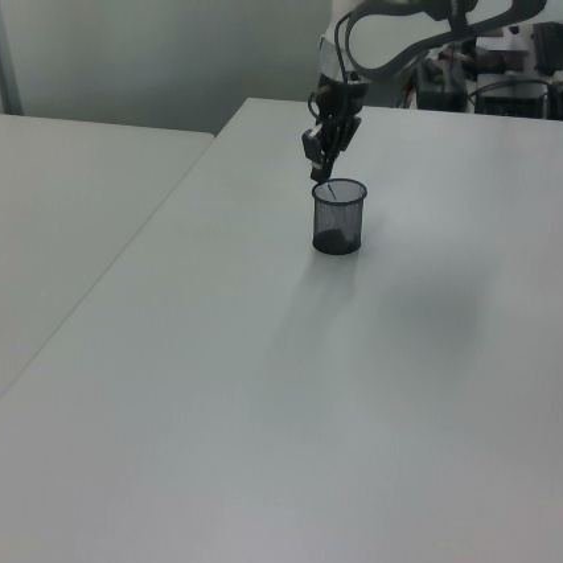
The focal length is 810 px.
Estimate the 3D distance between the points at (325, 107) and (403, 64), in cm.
20.5
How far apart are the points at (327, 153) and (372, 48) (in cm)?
26.6
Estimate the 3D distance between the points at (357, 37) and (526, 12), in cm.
20.5
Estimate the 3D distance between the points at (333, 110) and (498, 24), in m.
0.310
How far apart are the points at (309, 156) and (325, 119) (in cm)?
7.0
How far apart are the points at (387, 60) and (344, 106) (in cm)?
18.4
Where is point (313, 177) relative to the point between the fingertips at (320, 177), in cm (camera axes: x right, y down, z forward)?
-1.3, 0.3, -1.7
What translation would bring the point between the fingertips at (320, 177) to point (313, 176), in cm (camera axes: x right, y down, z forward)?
-1.4, 0.1, -1.9
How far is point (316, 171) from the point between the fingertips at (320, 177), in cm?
3.0
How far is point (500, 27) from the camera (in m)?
0.954
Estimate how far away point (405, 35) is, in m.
1.006
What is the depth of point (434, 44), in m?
0.996
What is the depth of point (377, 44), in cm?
102.4
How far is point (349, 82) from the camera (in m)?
1.182
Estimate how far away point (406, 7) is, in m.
1.000
